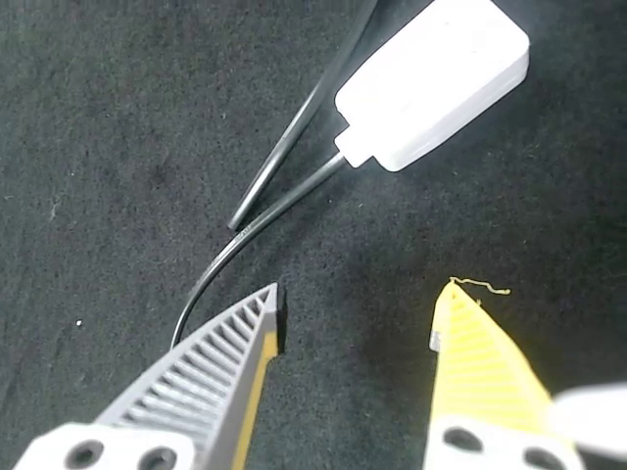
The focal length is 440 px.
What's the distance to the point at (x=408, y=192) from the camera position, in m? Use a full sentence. Relative to the camera, the point at (x=408, y=192) sits at a depth of 0.140 m.
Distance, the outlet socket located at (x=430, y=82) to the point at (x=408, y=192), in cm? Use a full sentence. The Euclidean distance from the outlet socket located at (x=430, y=82) to the point at (x=408, y=192) measures 3.3 cm.
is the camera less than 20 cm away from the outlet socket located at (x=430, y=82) Yes.
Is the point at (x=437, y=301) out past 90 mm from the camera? Yes.
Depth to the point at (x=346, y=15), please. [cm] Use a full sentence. From the lens, the point at (x=346, y=15) is about 15.6 cm away.
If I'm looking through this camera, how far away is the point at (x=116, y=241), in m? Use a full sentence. The distance between the lens and the point at (x=116, y=241) is 0.183 m.
